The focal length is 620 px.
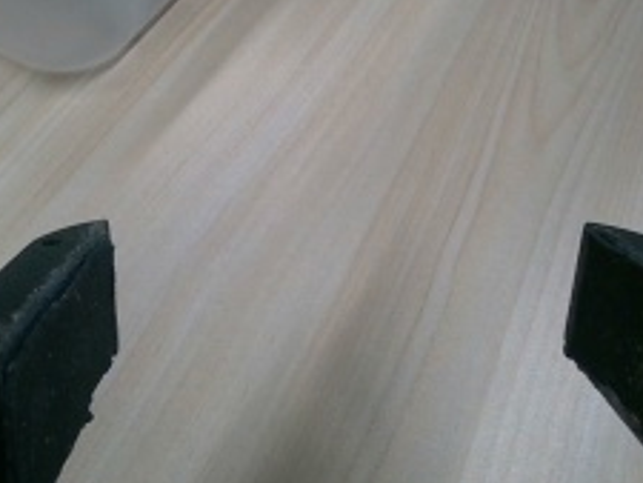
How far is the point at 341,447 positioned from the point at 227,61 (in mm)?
128

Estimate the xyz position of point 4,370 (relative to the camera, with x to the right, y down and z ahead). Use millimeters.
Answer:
(-32, 13, 61)

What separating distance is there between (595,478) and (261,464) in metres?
0.082

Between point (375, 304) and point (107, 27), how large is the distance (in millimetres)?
111

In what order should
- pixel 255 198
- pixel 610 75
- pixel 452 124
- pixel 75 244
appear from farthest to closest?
1. pixel 610 75
2. pixel 452 124
3. pixel 255 198
4. pixel 75 244

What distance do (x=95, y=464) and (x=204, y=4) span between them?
0.156 meters

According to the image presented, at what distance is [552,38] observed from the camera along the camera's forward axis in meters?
0.233

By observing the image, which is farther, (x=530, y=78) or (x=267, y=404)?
(x=530, y=78)

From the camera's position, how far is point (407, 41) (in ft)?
0.728

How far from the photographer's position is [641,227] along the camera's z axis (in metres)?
0.194

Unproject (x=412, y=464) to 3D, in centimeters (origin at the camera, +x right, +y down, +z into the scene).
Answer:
(2.2, 5.3, 15.2)

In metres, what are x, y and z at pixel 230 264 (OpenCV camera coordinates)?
(-0.025, 0.006, 0.170)

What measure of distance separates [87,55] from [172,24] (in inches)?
1.61

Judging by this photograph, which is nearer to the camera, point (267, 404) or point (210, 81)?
point (267, 404)

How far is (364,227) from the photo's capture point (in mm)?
182

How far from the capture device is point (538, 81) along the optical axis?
221mm

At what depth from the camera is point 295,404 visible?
0.154 m

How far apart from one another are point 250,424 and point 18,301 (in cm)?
9.1

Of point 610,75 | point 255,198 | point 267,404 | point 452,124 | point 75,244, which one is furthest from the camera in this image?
point 610,75

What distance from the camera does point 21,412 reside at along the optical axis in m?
0.064

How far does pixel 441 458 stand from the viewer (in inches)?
6.06

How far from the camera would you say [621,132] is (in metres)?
0.213
